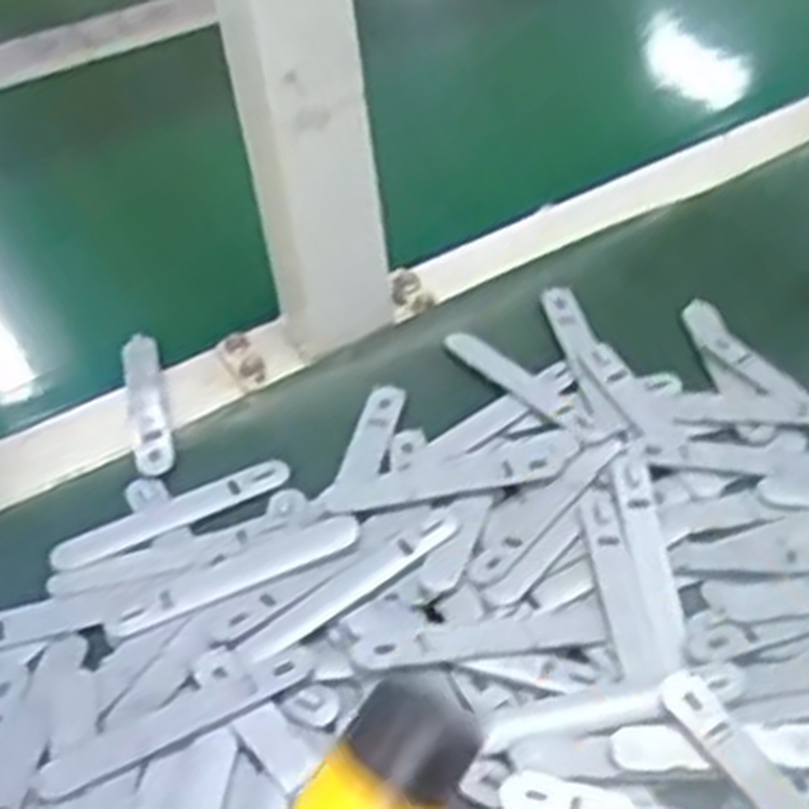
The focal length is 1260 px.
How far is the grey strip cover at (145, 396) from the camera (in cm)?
55.0
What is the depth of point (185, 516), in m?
0.490
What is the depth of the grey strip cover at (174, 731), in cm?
41.8
